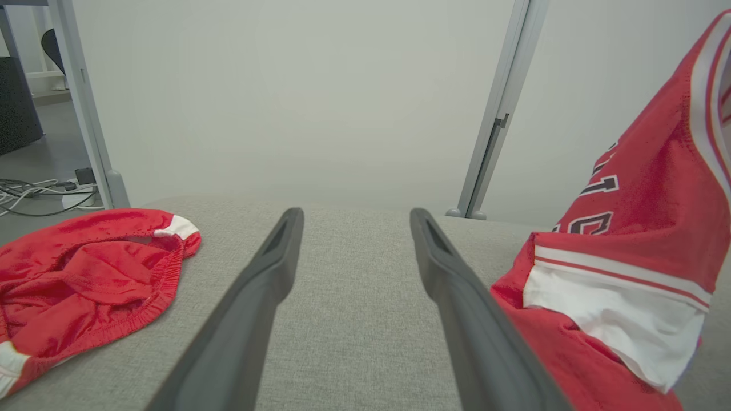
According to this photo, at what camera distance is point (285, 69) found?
2.077ft

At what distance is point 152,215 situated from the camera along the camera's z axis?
12.67 inches

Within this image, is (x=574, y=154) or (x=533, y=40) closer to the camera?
(x=533, y=40)

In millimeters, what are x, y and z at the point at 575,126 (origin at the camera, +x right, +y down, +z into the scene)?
(506, -169, 651)

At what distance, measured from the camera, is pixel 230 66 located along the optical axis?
634 mm

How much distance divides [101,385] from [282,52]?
0.629 meters

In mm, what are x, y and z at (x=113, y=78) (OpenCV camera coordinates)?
(-613, -290, 655)

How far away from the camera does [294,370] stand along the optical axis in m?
0.206

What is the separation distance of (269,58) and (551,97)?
2.127 feet

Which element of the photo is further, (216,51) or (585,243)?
(216,51)

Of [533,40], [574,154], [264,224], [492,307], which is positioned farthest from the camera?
[574,154]

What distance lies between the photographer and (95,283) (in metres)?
0.231

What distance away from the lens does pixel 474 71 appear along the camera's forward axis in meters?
0.614

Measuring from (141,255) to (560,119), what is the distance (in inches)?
32.22

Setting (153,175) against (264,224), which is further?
(153,175)

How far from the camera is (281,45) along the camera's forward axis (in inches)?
24.08

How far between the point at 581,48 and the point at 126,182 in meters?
1.204

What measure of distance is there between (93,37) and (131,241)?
2.164ft

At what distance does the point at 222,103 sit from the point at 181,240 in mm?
487

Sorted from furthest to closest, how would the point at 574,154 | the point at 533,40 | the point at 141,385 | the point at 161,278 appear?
1. the point at 574,154
2. the point at 533,40
3. the point at 161,278
4. the point at 141,385

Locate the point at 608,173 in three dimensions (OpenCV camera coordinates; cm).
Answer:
(20.6, -1.9, 22.8)

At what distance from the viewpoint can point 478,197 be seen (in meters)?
0.750

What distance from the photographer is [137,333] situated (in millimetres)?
219
